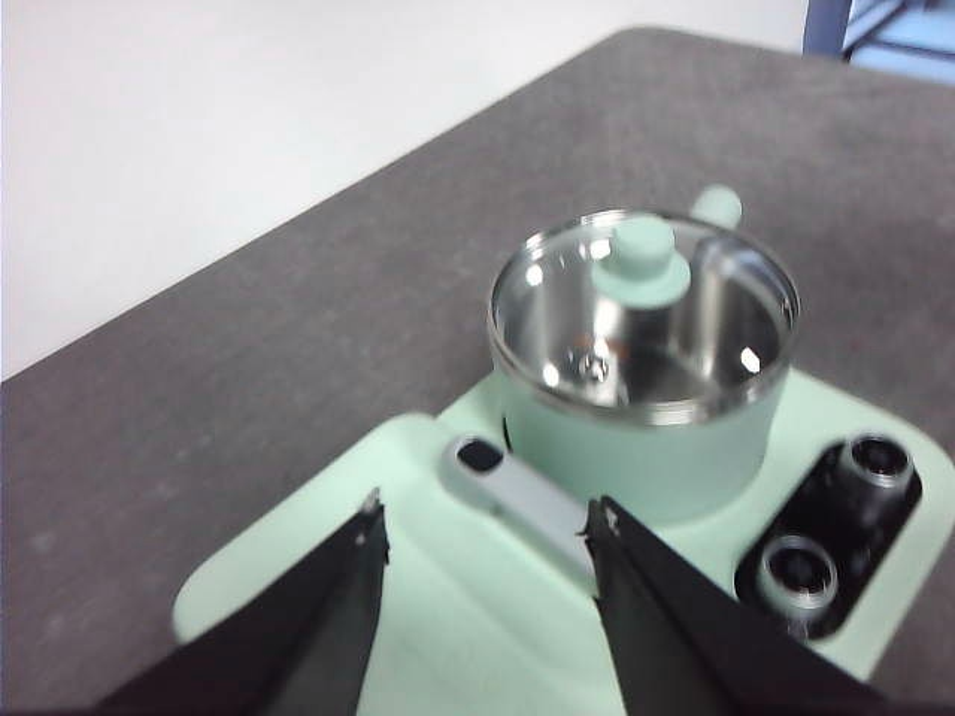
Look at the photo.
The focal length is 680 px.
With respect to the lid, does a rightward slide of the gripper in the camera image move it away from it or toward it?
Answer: Toward it.
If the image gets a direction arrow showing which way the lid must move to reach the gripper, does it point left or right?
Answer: Left.
